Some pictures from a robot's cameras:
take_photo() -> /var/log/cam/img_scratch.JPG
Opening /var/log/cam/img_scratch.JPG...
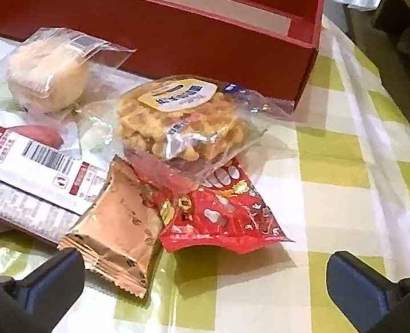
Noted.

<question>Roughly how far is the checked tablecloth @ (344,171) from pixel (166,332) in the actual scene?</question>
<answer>6.8 inches.</answer>
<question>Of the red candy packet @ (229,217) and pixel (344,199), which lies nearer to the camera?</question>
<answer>The red candy packet @ (229,217).</answer>
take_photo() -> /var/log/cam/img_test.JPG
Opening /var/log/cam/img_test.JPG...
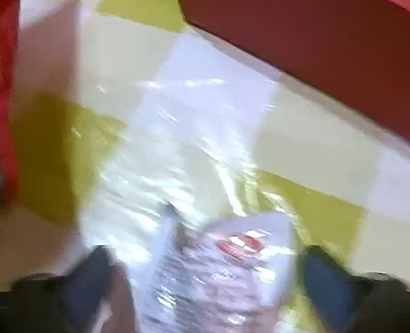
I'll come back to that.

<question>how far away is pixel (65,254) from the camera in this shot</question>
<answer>6.4 inches.</answer>
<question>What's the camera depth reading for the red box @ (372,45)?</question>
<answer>5.5 inches.</answer>
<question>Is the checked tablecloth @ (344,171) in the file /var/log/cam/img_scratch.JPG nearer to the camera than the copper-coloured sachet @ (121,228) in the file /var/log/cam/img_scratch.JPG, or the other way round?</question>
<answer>The copper-coloured sachet.</answer>
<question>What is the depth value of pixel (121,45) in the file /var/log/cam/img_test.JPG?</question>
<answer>8.0 inches.</answer>
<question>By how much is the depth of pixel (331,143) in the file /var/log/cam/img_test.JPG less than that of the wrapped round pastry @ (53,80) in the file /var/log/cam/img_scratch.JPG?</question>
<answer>3.2 inches.</answer>
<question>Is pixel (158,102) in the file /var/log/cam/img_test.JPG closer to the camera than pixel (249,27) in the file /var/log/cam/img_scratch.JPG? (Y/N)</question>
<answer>Y.</answer>
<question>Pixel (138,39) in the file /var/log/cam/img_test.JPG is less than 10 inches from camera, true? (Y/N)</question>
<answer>Y.</answer>
